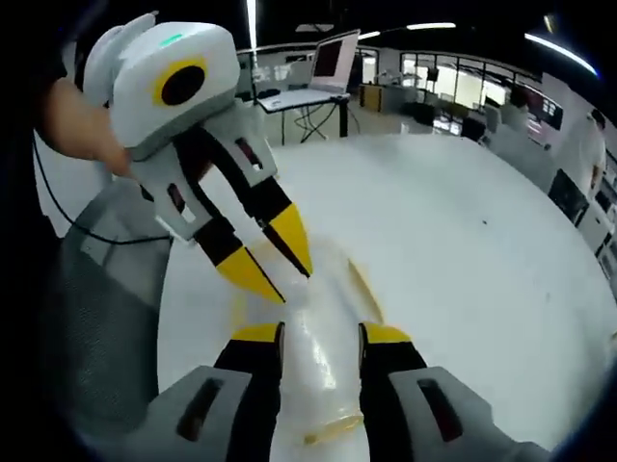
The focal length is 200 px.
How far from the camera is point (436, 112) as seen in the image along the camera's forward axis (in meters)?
3.682

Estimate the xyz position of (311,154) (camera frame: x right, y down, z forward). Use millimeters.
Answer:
(-12, -223, 538)

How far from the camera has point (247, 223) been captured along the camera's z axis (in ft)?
1.112

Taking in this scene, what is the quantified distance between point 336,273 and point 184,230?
196 millimetres

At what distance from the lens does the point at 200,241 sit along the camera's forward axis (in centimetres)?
10.6

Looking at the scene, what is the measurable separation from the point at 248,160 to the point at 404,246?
247 millimetres

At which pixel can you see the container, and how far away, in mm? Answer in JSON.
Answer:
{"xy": [313, 337], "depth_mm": 201}

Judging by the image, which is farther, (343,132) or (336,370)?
(343,132)

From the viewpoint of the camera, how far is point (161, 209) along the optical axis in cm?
9.3

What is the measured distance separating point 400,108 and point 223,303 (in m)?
5.288

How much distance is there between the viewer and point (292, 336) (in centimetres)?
20.2

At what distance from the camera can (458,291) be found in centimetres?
22.0

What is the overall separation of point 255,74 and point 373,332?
232.21 inches

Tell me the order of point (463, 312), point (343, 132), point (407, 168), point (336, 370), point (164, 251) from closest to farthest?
point (336, 370), point (463, 312), point (164, 251), point (407, 168), point (343, 132)

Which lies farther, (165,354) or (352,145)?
(352,145)

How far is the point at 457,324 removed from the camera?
0.187 metres

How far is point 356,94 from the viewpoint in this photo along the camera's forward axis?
4.483 meters

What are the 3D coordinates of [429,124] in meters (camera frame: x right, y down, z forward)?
(2.620, -2.551, 3.709)
